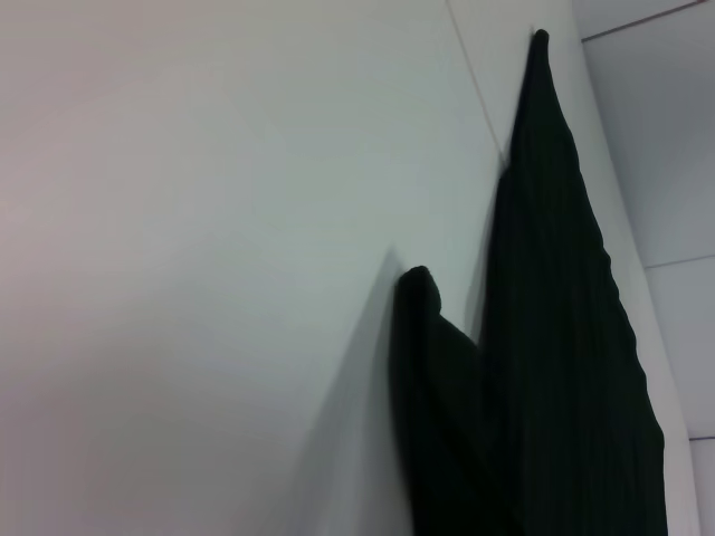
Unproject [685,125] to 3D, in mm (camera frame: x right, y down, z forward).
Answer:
(456, -201, 935)

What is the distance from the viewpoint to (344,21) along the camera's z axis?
248 millimetres

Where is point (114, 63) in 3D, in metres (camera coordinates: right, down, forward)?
(-0.048, -0.043, 0.140)

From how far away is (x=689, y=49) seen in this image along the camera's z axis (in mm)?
881

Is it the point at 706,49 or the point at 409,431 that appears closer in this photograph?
the point at 409,431

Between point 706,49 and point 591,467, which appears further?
point 706,49

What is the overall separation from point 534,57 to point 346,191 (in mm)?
385

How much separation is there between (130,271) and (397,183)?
0.150 meters

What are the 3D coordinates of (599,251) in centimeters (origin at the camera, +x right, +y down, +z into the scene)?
(24.2, -2.1, 66.6)

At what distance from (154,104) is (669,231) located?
1.026m

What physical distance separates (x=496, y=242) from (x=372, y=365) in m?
0.173

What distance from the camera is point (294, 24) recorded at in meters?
0.214

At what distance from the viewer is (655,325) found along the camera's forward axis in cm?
107.7

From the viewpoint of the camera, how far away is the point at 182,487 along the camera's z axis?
0.135 meters

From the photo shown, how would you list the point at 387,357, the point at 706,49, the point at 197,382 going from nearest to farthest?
the point at 197,382 < the point at 387,357 < the point at 706,49

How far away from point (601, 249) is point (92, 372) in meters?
0.641

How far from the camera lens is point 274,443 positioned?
0.164 metres

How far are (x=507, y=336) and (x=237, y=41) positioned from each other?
21.8 centimetres

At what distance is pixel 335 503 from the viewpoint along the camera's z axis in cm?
18.4

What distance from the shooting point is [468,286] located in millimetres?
322

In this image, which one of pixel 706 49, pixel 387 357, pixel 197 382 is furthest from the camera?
pixel 706 49

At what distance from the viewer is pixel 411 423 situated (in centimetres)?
23.1
